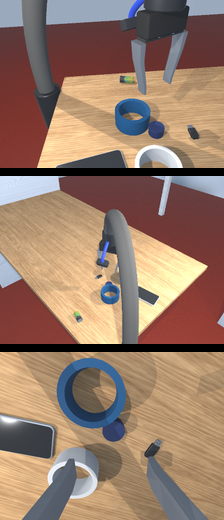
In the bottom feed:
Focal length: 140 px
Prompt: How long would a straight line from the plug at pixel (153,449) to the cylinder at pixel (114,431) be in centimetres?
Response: About 9.5 centimetres

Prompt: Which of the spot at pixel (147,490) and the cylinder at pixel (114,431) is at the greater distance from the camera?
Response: The spot at pixel (147,490)

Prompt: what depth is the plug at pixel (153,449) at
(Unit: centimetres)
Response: About 28.9 centimetres

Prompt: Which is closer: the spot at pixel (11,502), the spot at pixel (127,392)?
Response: The spot at pixel (127,392)

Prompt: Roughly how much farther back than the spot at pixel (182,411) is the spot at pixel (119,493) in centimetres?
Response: About 8.9 centimetres

